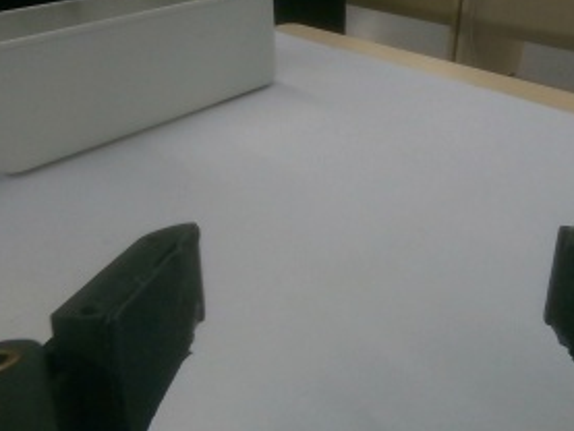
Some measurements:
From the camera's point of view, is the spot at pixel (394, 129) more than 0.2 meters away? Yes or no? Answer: Yes.
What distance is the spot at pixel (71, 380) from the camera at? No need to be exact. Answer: 7 centimeters or so.
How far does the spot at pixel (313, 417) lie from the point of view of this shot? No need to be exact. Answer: That's 20 centimeters.
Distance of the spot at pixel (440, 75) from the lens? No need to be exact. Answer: Around 47 centimeters.
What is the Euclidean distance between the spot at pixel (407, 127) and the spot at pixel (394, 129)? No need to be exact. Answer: Best guess: 1 centimeter.
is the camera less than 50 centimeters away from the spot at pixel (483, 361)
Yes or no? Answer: Yes.
